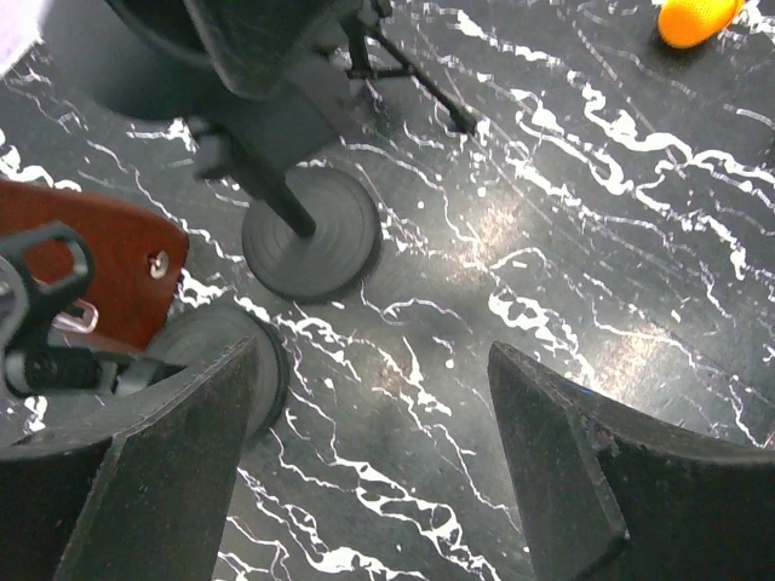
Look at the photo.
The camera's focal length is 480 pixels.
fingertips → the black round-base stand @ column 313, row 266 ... 222 mm
